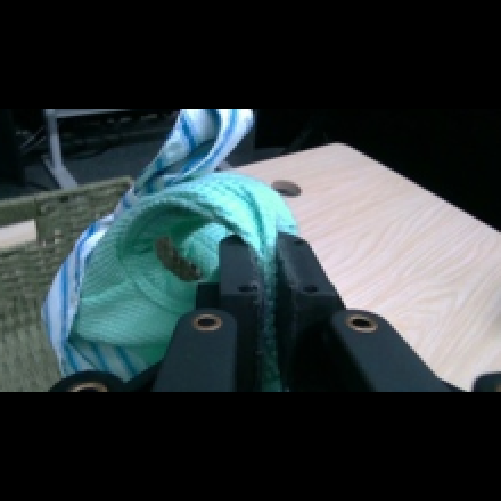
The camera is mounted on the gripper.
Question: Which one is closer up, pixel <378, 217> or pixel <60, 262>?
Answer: pixel <60, 262>

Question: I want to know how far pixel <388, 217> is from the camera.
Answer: about 23.4 inches

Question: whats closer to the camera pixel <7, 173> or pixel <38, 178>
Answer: pixel <7, 173>

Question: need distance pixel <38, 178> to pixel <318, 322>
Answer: about 71.1 inches

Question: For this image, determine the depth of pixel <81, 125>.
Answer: about 75.9 inches

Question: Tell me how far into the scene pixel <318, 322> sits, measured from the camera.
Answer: about 3.1 inches

